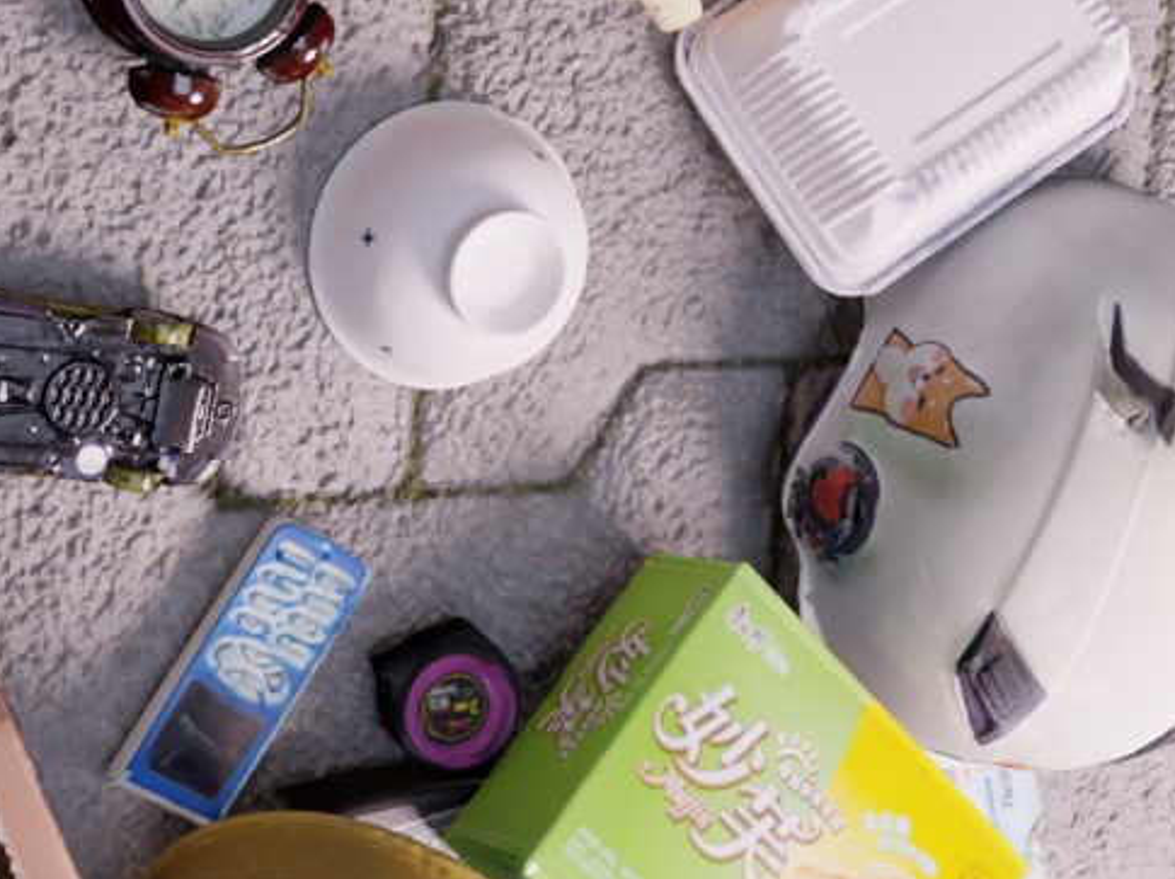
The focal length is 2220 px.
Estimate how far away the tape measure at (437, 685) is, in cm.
91.3
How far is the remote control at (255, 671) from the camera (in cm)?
88.1
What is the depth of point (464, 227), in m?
0.83
